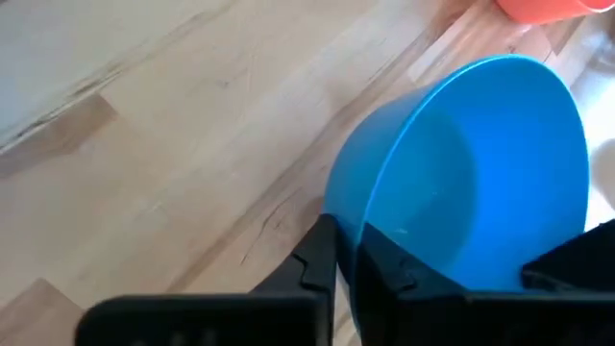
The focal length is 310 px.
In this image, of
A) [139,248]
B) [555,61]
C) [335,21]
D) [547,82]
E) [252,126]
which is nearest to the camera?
[547,82]

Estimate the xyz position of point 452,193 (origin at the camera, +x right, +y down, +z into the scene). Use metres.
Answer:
(0.064, 0.009, 0.143)

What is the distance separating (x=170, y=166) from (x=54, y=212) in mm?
46

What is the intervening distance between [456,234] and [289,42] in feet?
0.422

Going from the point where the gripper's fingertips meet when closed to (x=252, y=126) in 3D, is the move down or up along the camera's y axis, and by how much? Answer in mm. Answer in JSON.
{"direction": "up", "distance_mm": 43}

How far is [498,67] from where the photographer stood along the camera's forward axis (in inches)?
4.38

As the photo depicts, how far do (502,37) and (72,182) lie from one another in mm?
295

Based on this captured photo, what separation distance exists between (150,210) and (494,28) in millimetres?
269

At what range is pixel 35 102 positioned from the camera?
12.0 centimetres

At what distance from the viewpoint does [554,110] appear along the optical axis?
0.394 feet

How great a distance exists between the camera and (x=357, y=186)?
0.306 feet

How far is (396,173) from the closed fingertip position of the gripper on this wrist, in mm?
38

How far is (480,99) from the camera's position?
12.4cm

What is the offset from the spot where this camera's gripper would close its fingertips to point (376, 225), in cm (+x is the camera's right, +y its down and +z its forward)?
(1.6, 0.3, 2.3)

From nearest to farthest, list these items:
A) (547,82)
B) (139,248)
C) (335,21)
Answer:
1. (547,82)
2. (139,248)
3. (335,21)

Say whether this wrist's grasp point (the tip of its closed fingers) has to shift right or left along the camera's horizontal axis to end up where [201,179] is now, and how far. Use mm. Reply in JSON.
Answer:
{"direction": "left", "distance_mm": 62}

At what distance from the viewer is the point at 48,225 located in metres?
0.120

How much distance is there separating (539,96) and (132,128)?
0.166 meters

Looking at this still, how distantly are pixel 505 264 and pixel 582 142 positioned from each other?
0.194 feet

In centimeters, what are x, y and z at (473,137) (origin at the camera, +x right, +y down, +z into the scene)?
(7.0, -1.6, 13.6)

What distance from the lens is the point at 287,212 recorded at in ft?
0.534

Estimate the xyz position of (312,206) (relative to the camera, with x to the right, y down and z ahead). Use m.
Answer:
(0.000, 0.017, 0.169)

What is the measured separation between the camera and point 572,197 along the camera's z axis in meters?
0.129

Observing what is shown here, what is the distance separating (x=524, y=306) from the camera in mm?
35

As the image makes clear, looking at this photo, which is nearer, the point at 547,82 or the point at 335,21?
the point at 547,82

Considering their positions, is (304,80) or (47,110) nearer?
(47,110)

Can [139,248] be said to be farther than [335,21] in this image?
No
